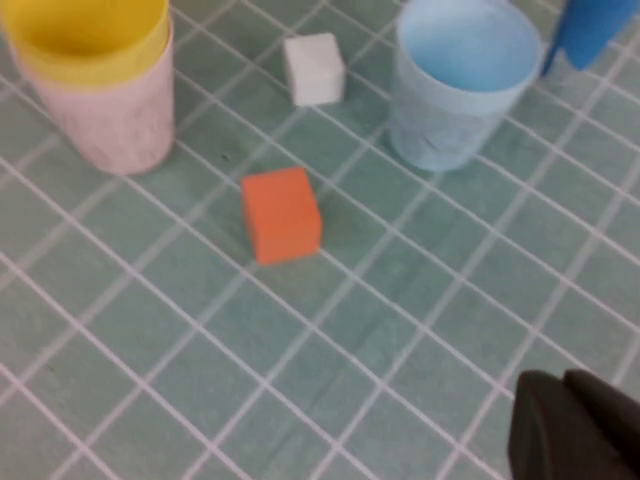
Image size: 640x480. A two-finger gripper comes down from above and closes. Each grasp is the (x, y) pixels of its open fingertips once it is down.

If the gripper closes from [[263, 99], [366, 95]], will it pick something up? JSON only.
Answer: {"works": false, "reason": "blocked"}

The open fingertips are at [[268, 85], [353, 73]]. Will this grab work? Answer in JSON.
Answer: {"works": true}

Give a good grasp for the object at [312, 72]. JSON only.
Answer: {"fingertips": [[272, 84], [349, 74]]}

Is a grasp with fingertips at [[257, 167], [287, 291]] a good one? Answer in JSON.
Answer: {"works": true}

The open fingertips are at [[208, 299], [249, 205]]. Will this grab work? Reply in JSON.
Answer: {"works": false, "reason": "finger_hits_object"}

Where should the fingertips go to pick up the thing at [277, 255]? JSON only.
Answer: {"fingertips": [[230, 235], [326, 213]]}

